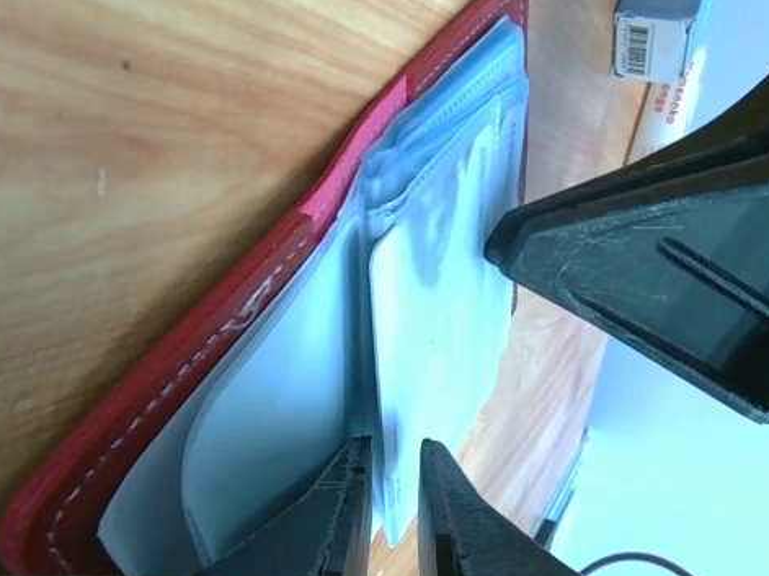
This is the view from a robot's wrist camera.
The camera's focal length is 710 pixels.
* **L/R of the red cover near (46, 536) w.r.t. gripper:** Left
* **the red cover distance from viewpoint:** 0.08 metres
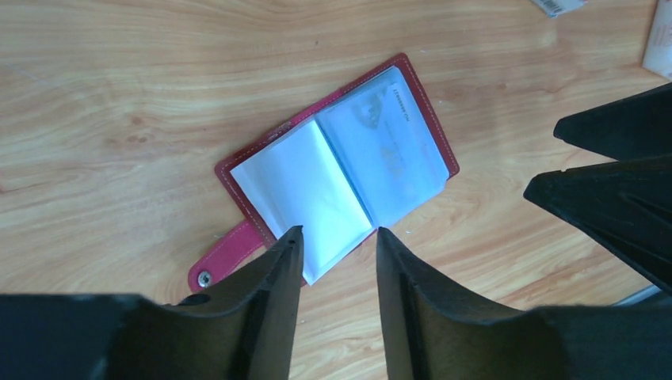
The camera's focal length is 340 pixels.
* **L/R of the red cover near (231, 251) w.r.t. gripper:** Left
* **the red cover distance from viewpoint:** 0.22 metres
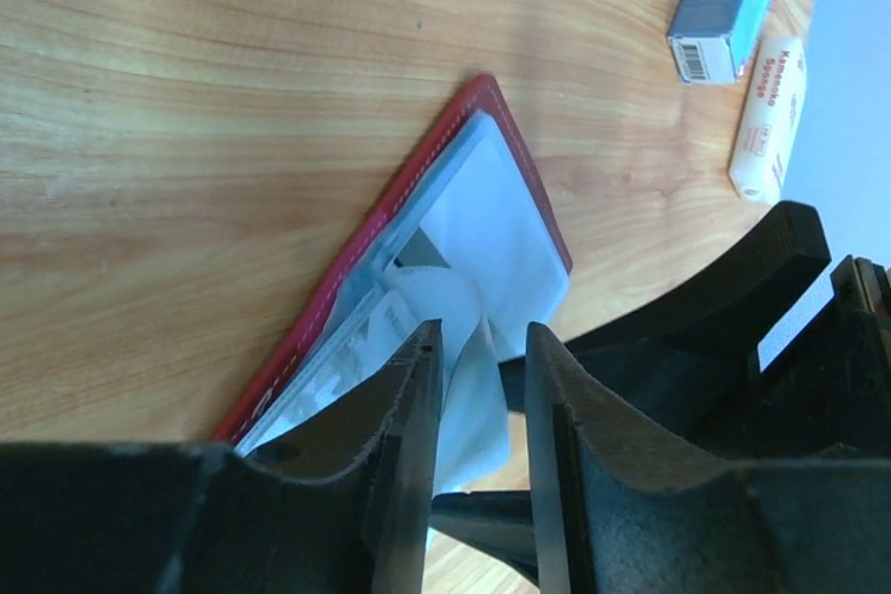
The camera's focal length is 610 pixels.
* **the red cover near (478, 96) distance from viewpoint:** 0.19 metres
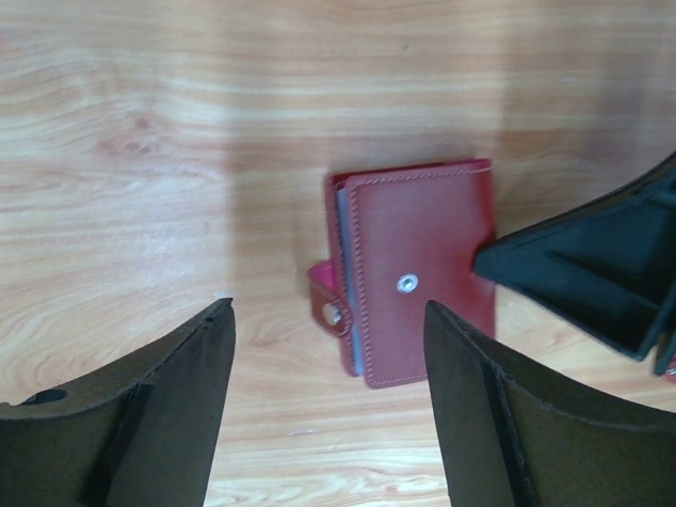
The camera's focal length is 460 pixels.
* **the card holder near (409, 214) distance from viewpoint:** 0.21 metres
